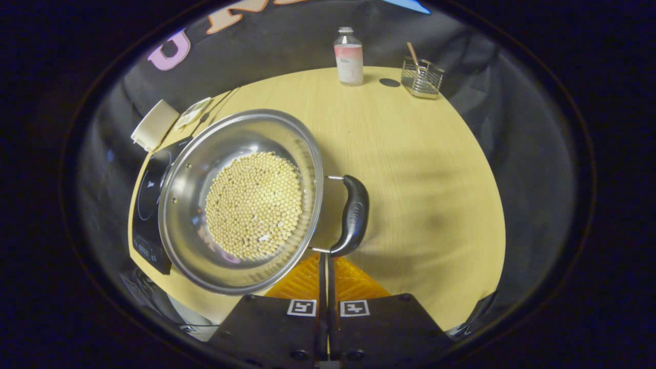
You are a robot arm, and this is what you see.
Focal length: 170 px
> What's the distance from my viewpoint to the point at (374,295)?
Roughly 7.4 cm.
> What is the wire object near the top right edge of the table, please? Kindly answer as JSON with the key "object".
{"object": "basket"}
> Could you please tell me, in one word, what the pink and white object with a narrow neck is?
Bottle
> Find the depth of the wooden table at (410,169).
It's roughly 20.9 cm from the lens.
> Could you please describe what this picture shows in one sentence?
A wide-angle view from above a gripper shows a metal pan holding many small pale yellow balls on a light wooden table, with a bottle, a small wire basket and a cooktop nearby.
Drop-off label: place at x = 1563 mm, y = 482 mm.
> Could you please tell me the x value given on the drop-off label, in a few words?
x is 1563 mm
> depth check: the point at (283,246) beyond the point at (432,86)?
Nope
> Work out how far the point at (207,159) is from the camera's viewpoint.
The point at (207,159) sits about 22.5 cm away.
